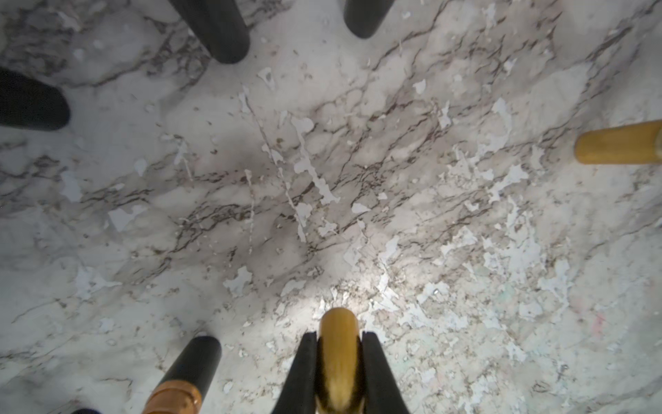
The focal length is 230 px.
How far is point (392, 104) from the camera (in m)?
0.117
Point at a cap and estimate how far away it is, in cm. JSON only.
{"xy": [338, 362], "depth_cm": 7.6}
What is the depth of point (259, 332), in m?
0.126
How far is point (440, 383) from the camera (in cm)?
14.6
